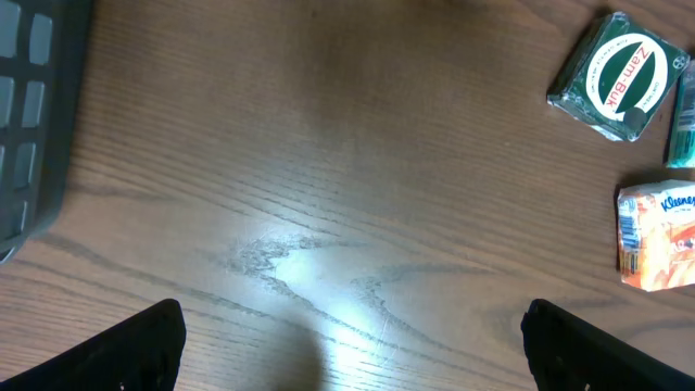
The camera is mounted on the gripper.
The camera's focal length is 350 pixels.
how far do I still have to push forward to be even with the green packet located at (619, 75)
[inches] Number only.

6.7

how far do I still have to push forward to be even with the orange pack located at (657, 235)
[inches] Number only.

5.3

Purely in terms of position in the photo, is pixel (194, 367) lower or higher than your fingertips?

lower

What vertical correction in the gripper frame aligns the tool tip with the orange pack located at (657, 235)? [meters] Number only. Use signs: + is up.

-0.058

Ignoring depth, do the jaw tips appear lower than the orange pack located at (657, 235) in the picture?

yes

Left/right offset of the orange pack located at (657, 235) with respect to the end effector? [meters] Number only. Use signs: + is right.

0.213

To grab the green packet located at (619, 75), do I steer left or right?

right

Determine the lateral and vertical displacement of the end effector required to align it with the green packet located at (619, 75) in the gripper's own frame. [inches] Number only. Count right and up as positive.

7.0, 1.7

